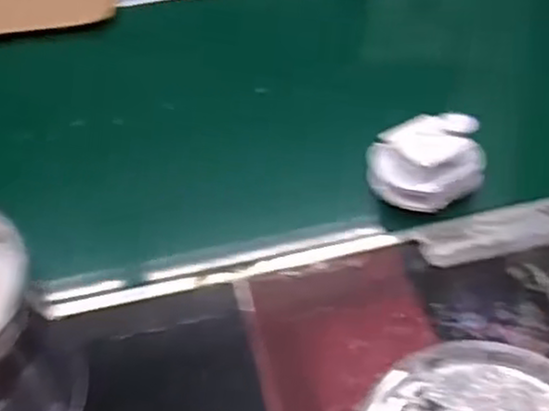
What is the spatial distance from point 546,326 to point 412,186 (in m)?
0.128

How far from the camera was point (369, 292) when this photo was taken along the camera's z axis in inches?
18.33

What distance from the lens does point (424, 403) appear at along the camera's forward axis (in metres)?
0.403

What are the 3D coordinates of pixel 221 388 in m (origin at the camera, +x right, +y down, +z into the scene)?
(-0.031, 0.107, 0.432)

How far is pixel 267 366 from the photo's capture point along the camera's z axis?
0.431 m

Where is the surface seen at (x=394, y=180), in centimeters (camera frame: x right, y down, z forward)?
(8.3, -1.7, 50.9)

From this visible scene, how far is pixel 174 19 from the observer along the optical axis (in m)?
0.798

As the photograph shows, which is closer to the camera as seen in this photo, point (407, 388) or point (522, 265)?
point (407, 388)

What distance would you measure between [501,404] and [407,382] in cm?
5.2

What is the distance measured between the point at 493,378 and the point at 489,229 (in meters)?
0.120

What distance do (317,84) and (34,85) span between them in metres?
0.339

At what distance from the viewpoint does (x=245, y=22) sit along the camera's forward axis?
828mm

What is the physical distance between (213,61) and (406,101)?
11.64 inches

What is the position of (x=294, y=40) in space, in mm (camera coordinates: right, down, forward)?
(23, -190, 857)

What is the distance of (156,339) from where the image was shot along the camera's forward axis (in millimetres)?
452

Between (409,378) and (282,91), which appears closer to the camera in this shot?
(409,378)

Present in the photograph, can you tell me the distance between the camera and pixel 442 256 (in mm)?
478

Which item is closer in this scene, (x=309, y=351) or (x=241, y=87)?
(x=309, y=351)

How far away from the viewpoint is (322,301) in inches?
18.30

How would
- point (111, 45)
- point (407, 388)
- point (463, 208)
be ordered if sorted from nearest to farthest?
point (407, 388)
point (463, 208)
point (111, 45)

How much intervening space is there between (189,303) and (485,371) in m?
0.182

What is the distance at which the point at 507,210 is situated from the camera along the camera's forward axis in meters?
0.507

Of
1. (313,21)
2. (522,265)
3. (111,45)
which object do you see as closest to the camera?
(522,265)
